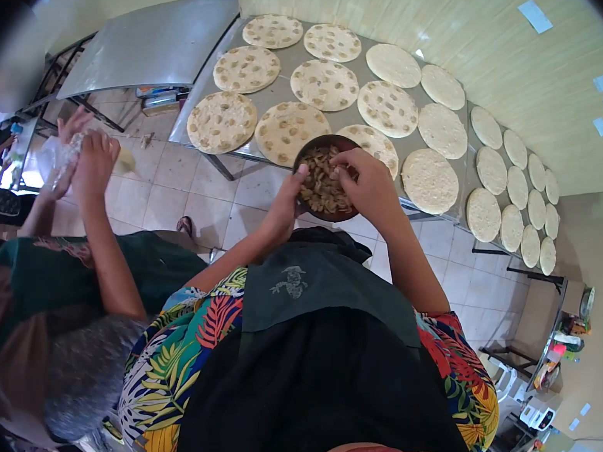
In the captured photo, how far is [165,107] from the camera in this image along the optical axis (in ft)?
4.106

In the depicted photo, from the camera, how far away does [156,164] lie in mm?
1325

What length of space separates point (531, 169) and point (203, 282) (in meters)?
1.393

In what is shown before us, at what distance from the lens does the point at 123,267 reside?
30.9cm

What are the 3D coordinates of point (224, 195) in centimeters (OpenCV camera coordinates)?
(-45.3, -17.9, 133.6)

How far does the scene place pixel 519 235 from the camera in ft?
2.319

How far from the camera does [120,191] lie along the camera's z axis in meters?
1.286

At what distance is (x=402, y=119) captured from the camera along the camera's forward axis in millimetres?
622

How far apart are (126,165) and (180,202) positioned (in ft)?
3.419

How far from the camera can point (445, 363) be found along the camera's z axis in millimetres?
171

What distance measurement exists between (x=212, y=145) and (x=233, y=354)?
21.63 inches

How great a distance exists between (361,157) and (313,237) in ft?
0.772

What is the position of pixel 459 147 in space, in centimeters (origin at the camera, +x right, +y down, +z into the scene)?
(52.0, -27.0, 63.4)

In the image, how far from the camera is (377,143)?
0.615m

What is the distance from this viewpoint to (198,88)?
2.027 feet

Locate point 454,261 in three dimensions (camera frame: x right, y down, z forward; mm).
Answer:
(1078, 235, 1412)

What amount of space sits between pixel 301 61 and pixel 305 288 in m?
0.724
